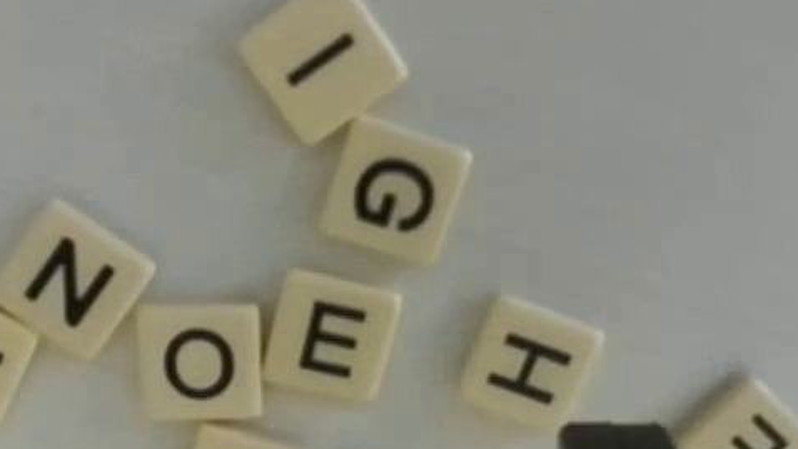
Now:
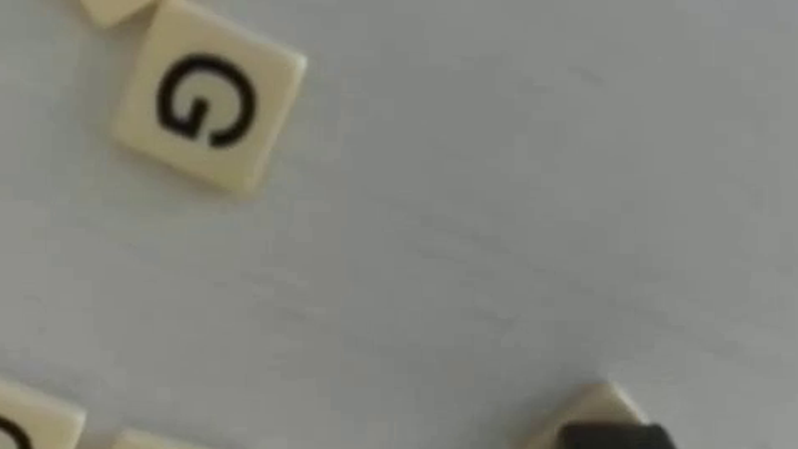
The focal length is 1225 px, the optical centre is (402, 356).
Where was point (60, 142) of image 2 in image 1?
[279, 238]
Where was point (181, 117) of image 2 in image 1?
[374, 210]
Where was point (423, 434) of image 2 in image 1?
out of view
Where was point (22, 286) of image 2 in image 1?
[255, 355]
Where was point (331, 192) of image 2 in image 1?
[499, 257]
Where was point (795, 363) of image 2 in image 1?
out of view
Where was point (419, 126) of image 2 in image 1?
[568, 195]
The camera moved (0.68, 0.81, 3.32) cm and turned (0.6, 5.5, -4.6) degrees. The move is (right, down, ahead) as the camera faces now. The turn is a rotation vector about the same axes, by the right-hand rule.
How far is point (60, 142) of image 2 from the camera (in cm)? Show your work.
Same point in image 1: (279, 238)
Lens distortion: small
Corrected for the turn = (279, 238) rotated by (-0.6, -5.5, 4.6) degrees = (169, 235)
Disparity in x = 169 - 60 = 109 px
Pixels from centre = 169 - 402 = -233 px
Depth = (focal length · move right - pixels from centre · move ahead) / disparity = (1225 · 0.68 - (-233) · 3.32) / 109 = (833 - (-773.56)) / 109 = 1606.56 / 109 = 14.7 cm
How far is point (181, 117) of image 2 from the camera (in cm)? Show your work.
Same point in image 1: (374, 210)
Lens distortion: small
Corrected for the turn = (374, 210) rotated by (-0.6, -5.5, 4.6) degrees = (267, 216)
Disparity in y = 216 - 117 = 99 px
Pixels from centre = 216 - 356 = -140 px
Depth = (focal length · move down - pixels from centre · move ahead) / disparity = (1225 · 0.81 - (-140) · 3.32) / 99 = (992.25 - (-464.8)) / 99 = 1457.05 / 99 = 14.7 cm
